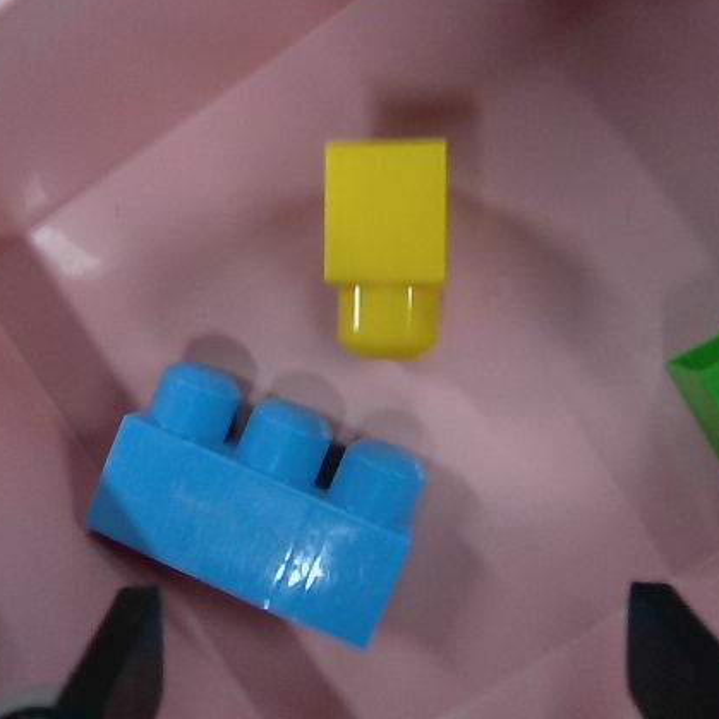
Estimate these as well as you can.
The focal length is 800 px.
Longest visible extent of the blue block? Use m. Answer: About 0.095 meters.
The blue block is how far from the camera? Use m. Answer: About 0.243 meters.
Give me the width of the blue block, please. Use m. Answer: About 0.060 meters.
